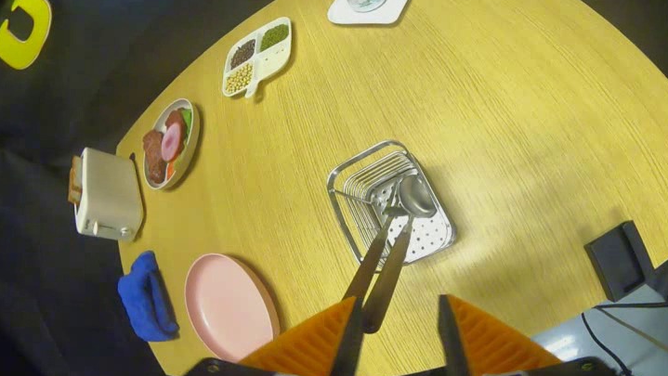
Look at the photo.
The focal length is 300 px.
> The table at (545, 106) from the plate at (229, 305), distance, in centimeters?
50.5cm
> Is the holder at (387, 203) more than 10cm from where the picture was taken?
yes
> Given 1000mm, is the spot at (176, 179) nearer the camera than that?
yes
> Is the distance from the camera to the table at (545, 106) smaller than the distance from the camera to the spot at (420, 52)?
yes
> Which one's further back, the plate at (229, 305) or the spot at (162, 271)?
The spot at (162, 271) is further away.
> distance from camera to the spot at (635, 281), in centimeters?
It's 14.9cm away.
